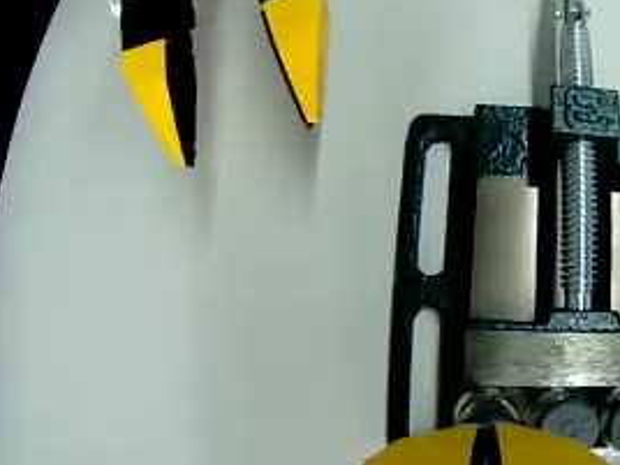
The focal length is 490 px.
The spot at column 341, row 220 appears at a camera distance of 21.6 cm.
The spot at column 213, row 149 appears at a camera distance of 24.3 cm.
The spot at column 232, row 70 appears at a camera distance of 25.0 cm.
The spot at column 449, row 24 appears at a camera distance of 21.9 cm.
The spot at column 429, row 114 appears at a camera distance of 21.0 cm.
